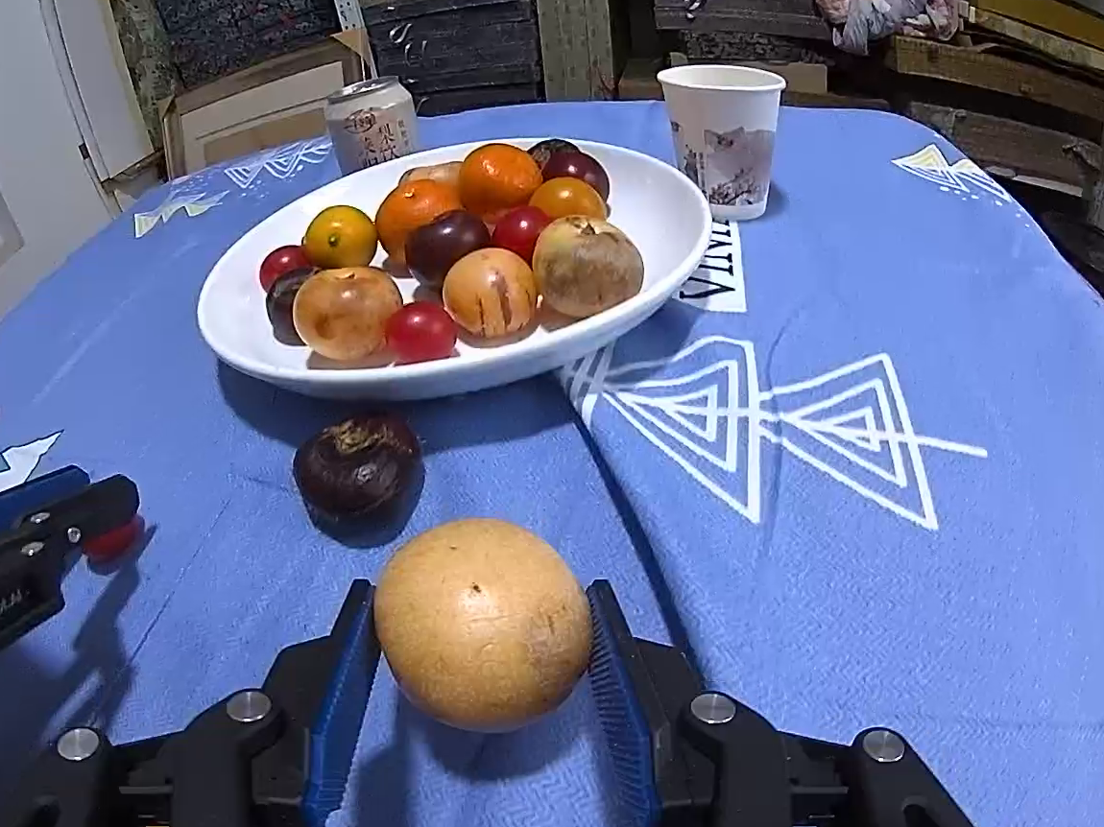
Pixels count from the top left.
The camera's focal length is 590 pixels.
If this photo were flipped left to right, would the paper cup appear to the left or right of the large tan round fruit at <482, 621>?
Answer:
left
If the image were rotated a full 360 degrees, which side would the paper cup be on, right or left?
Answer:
right
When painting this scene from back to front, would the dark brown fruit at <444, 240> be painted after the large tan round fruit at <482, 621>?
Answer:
no
